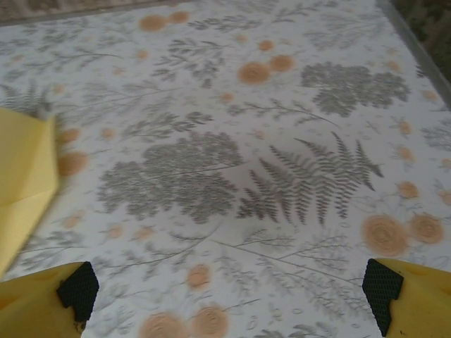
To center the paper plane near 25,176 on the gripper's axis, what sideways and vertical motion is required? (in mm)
212 to the left; 56 down

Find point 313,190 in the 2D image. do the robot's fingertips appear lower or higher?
lower

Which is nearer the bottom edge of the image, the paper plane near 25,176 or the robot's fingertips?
the robot's fingertips

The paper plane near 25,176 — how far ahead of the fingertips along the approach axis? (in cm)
18.7

